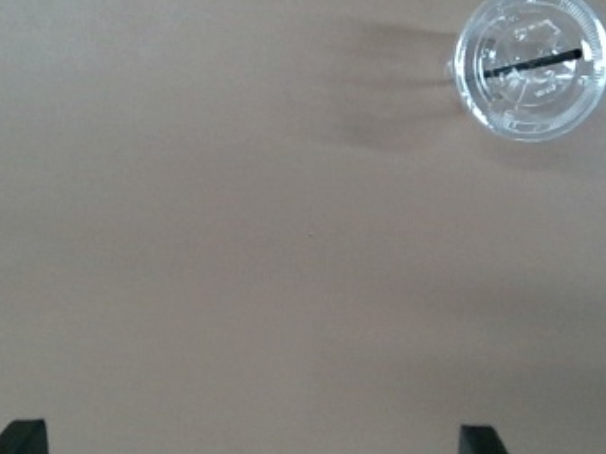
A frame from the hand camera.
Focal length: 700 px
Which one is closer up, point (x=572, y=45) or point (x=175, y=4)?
point (x=572, y=45)

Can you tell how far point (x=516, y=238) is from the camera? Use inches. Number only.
23.5

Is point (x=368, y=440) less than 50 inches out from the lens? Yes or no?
Yes.

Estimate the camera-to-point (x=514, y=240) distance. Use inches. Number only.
23.5

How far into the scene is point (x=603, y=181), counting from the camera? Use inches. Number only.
23.1

